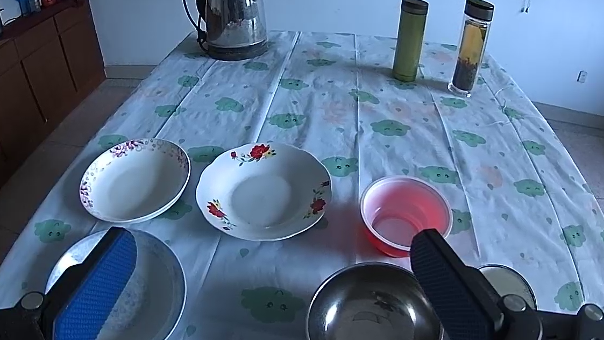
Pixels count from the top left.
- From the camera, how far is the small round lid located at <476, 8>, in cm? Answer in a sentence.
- The small round lid located at <476, 8> sits 54.5 centimeters from the camera.
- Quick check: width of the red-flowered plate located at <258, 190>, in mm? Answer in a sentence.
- Side to side, the width of the red-flowered plate located at <258, 190> is about 176 millimeters.
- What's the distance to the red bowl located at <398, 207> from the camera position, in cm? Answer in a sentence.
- From where the picture was taken, the red bowl located at <398, 207> is about 40.7 centimeters away.
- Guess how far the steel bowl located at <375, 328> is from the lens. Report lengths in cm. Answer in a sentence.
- The steel bowl located at <375, 328> appears at a camera distance of 26.4 centimeters.
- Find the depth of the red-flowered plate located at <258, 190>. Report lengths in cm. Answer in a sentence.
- From the viewpoint of this photo, the red-flowered plate located at <258, 190> is 45.8 centimeters away.
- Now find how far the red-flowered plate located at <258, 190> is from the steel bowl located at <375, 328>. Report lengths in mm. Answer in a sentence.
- The distance of the steel bowl located at <375, 328> from the red-flowered plate located at <258, 190> is about 250 millimeters.
